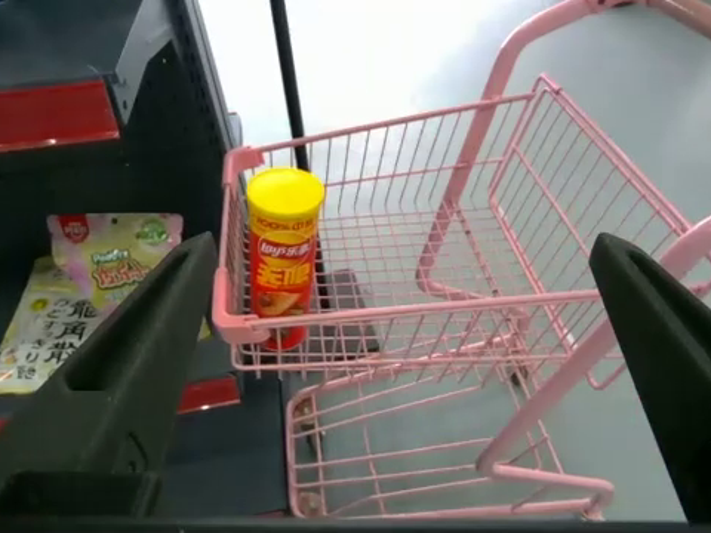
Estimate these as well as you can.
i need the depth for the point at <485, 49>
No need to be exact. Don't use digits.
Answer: two hundred sixty-one centimetres
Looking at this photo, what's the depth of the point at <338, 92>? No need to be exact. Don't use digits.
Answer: two hundred thirty-four centimetres
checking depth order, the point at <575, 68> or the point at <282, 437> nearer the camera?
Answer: the point at <282, 437>
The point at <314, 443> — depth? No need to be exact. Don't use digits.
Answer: one hundred three centimetres
